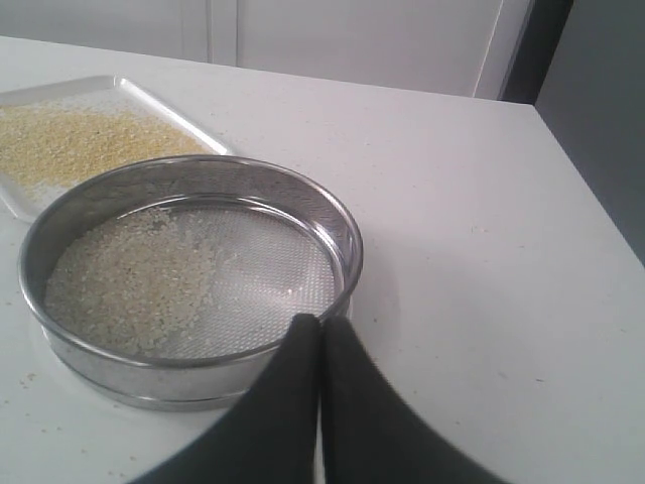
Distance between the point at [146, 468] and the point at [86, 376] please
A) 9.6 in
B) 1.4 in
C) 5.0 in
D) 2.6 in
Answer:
D)
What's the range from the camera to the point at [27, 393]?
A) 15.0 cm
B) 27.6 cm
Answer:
B)
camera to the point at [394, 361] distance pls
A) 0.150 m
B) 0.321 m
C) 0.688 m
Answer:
B)
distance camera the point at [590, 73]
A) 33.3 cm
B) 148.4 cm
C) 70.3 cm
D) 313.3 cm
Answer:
C)
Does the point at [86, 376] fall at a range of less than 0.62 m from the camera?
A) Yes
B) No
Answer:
A)
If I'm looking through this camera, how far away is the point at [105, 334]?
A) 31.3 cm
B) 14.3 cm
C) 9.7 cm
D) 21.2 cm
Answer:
A)
